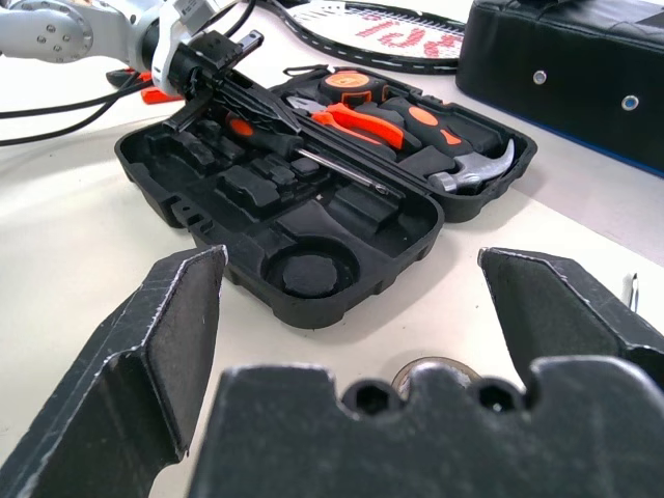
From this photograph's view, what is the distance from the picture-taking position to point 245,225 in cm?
28.6

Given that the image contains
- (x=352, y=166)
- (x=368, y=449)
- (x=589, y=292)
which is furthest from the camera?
(x=352, y=166)

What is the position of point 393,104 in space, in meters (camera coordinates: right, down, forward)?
(0.065, -0.140, 0.399)

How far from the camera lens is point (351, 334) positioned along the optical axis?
0.776 feet

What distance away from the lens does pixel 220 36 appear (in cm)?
33.3

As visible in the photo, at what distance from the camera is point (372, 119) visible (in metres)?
0.36

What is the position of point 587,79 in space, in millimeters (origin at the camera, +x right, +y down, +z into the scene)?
(249, -160, 386)

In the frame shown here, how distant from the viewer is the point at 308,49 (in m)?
0.59

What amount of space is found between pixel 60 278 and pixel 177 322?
23.4cm

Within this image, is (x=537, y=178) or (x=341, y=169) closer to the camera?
(x=341, y=169)

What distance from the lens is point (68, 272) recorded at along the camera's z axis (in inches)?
10.19

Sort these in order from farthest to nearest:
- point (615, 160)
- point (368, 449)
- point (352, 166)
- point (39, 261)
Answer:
point (615, 160)
point (352, 166)
point (39, 261)
point (368, 449)

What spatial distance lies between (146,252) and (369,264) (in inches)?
5.96

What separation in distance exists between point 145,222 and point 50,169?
11.6cm

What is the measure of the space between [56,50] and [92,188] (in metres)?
0.11

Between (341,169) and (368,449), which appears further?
(341,169)

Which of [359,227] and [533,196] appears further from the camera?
[533,196]

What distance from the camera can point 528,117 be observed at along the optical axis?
1.451ft

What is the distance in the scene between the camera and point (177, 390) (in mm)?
67

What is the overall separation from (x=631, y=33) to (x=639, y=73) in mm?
38

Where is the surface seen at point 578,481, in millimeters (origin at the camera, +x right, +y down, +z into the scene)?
(25, 23, 39)

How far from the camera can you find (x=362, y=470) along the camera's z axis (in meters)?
0.04

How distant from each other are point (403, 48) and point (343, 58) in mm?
91
